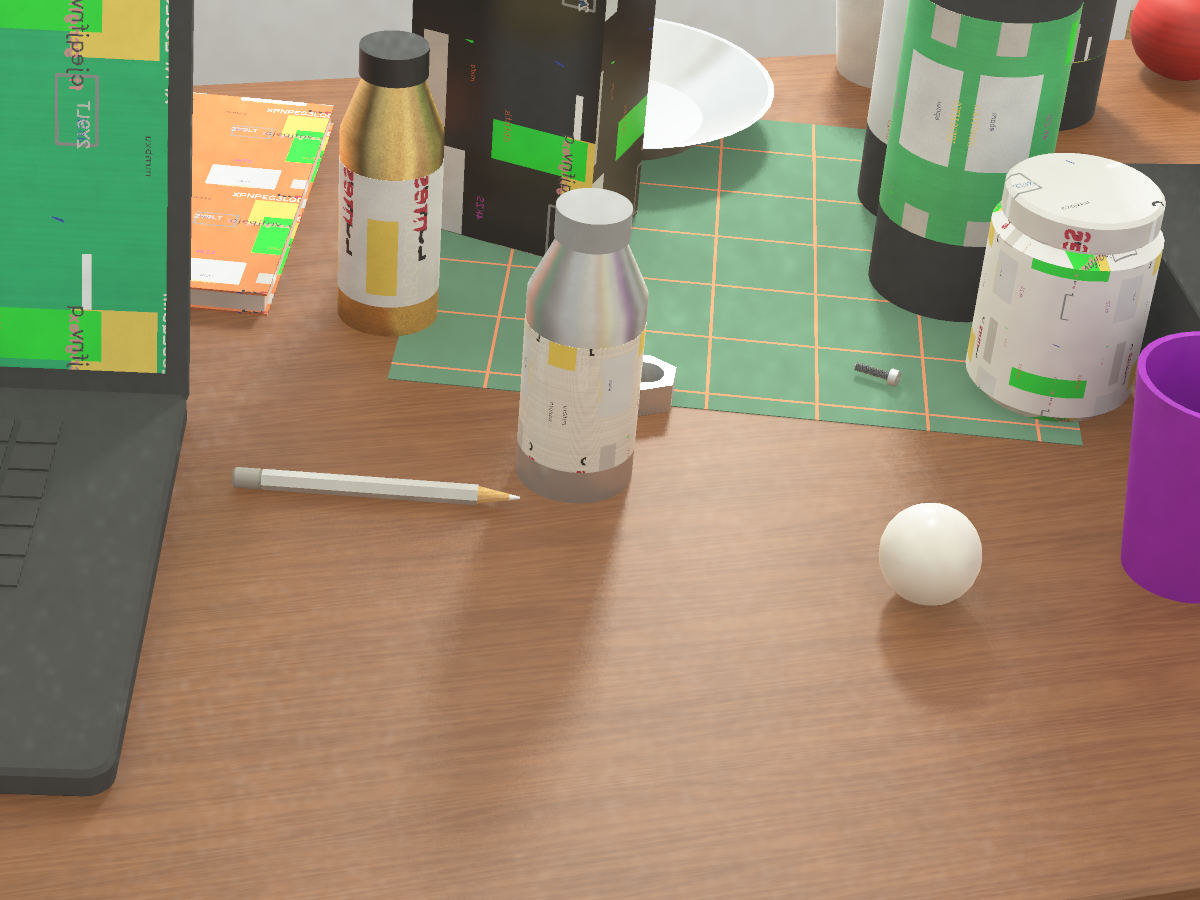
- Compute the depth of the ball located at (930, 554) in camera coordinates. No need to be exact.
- around 37 inches
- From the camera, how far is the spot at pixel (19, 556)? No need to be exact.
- around 36 inches
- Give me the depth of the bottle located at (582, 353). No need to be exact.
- around 38 inches
